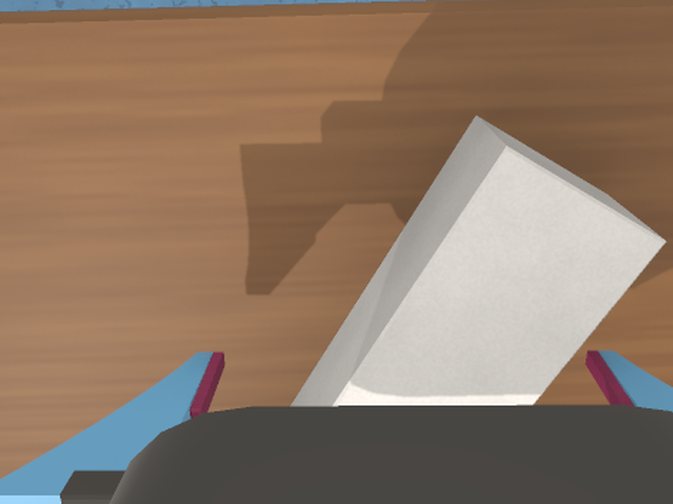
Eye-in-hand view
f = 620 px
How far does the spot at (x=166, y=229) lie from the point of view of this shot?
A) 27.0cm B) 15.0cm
B) 15.0cm
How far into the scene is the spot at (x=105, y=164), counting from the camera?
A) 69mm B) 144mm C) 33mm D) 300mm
B) 144mm
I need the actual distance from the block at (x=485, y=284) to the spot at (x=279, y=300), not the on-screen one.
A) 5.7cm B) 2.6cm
A) 5.7cm
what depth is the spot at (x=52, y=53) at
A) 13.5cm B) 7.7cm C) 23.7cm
A) 13.5cm
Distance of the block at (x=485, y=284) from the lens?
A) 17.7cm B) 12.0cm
B) 12.0cm
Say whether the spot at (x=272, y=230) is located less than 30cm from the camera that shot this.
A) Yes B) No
A) Yes
